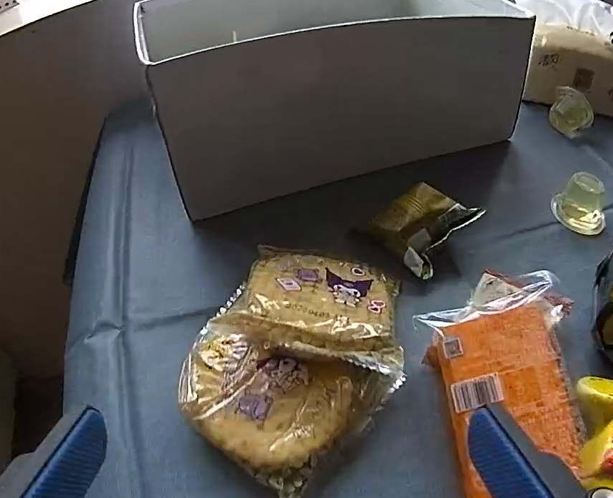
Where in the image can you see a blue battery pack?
Not found

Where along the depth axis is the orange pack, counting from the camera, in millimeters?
175

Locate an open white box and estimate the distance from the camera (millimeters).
(335, 86), 268 millimetres

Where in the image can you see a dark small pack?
(417, 225)

